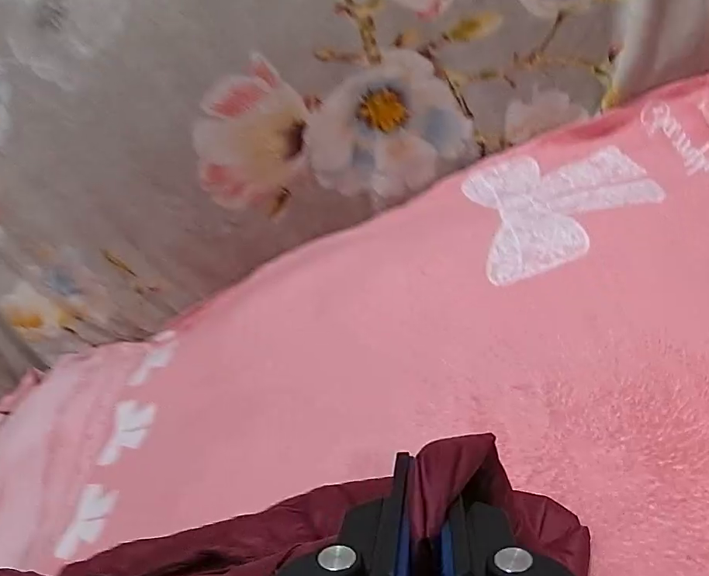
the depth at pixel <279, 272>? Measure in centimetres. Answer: 67.4 centimetres
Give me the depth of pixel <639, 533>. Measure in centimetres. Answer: 17.8 centimetres
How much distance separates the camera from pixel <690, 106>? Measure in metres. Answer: 0.497 metres
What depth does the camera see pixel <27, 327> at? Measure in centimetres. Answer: 76.7 centimetres
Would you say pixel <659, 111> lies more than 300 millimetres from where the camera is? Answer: Yes
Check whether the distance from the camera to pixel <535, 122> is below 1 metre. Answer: Yes
